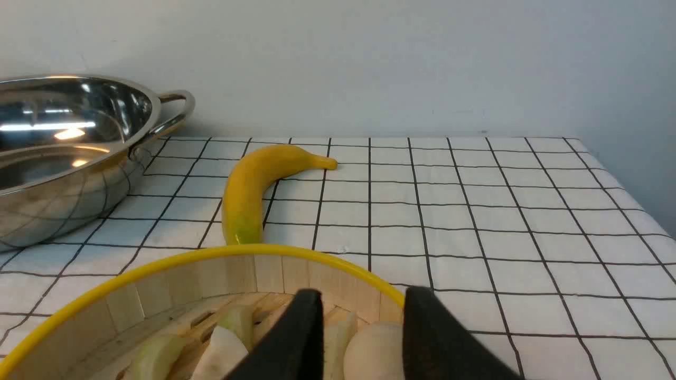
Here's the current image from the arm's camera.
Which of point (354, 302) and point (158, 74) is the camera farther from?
point (158, 74)
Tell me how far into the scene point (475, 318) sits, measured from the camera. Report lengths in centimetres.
Depth: 33.5 centimetres.
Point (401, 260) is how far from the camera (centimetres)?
I'd say 38.9 centimetres.
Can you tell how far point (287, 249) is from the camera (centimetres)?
The depth is 31.3 centimetres.
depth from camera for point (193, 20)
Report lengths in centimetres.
Around 51.9 centimetres.
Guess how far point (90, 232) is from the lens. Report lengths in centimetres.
It's roughly 42.5 centimetres from the lens.
